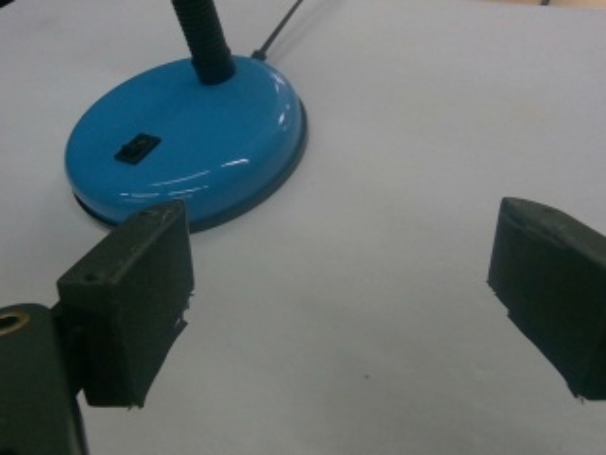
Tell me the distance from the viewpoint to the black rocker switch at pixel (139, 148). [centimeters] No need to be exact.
22 centimeters
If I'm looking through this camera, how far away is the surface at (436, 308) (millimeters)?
163 millimeters
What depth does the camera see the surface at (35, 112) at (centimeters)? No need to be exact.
31 centimeters
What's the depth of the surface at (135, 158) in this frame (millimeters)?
212 millimeters
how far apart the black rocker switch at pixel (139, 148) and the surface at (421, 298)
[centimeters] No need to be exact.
16 centimeters
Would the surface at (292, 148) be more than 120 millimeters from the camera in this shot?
yep
